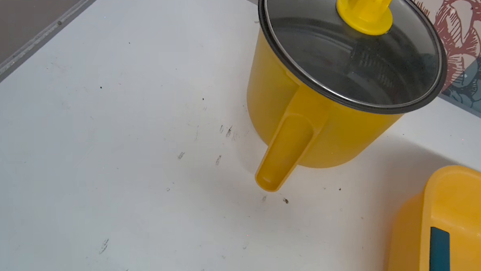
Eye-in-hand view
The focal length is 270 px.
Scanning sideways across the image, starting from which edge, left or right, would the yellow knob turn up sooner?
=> right
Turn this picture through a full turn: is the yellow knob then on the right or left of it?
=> right
